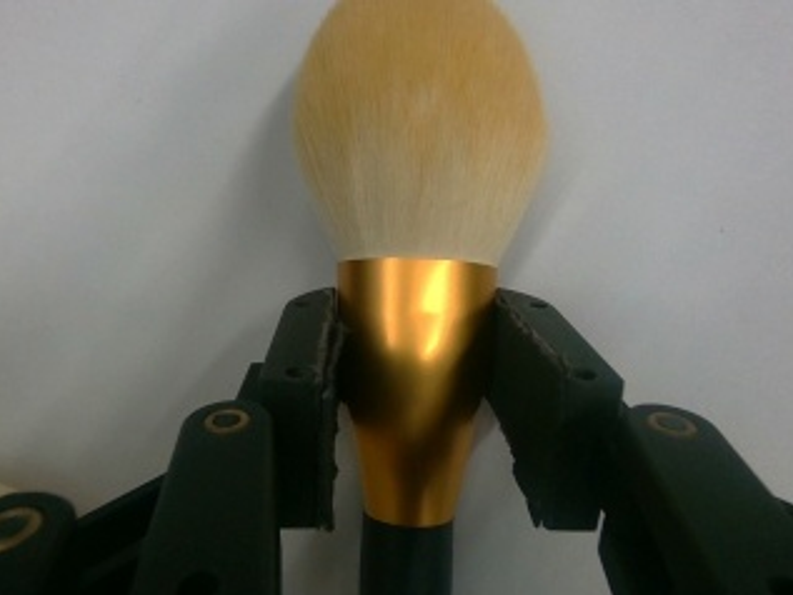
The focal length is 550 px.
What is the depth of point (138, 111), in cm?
13.3
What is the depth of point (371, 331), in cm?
8.6
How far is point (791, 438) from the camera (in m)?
0.109
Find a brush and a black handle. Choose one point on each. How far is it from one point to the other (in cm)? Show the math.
Brush: at (416, 98), depth: about 7.8 cm
Black handle: at (406, 553), depth: about 8.9 cm
Gap across the image: about 7.1 cm
Depth gap = 8.9 - 7.8 = 1.1 cm
Total distance = sqrt(gap across the image^2 + depth gap^2) = sqrt(7.1^2 + 1.1^2) = 7.2 cm
